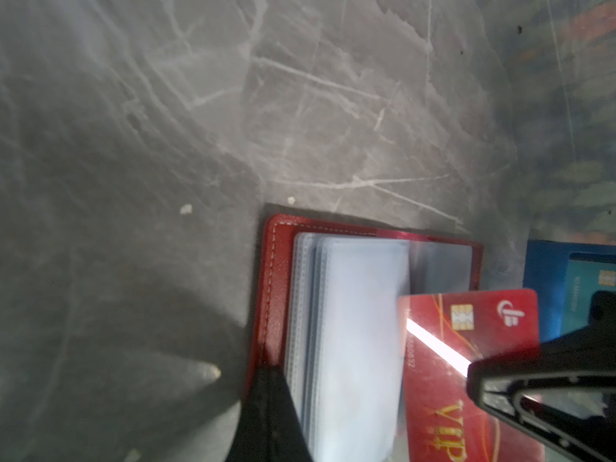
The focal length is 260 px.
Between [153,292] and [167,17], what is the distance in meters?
0.075

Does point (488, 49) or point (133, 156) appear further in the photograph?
point (488, 49)

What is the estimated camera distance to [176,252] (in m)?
0.074

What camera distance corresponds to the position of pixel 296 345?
9.6cm

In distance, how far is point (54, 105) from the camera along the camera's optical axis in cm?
5.5

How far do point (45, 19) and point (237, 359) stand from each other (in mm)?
104

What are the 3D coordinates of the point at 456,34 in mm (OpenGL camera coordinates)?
(82, 104, -159)

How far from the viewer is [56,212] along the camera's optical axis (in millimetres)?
56

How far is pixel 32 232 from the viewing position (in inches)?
2.12

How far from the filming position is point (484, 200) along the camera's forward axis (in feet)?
0.631

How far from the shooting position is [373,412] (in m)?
0.119

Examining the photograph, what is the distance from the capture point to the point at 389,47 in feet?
0.416

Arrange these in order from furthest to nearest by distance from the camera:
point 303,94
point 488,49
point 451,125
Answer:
point 488,49 > point 451,125 > point 303,94

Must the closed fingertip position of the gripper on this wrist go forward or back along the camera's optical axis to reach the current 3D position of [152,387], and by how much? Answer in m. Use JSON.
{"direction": "back", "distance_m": 0.020}

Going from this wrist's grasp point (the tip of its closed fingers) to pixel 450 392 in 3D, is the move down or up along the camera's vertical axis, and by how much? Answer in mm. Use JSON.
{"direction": "down", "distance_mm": 21}

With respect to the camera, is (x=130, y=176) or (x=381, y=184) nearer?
(x=130, y=176)

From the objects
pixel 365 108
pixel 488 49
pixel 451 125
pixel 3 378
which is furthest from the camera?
pixel 488 49

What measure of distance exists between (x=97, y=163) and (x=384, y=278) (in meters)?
0.113

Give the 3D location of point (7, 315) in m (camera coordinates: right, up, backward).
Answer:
(-0.072, -0.019, -0.052)

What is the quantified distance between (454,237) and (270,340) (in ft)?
0.434

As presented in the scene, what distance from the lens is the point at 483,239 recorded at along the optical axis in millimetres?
195

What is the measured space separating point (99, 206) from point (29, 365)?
4.1 centimetres

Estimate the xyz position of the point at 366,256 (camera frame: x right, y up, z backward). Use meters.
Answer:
(0.023, -0.010, -0.112)

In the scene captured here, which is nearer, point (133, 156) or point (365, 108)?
point (133, 156)

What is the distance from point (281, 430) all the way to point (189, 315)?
4.0 centimetres

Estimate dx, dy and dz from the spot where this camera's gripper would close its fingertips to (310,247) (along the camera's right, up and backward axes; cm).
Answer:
(1.4, 4.6, -0.5)

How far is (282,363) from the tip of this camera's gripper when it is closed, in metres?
0.007
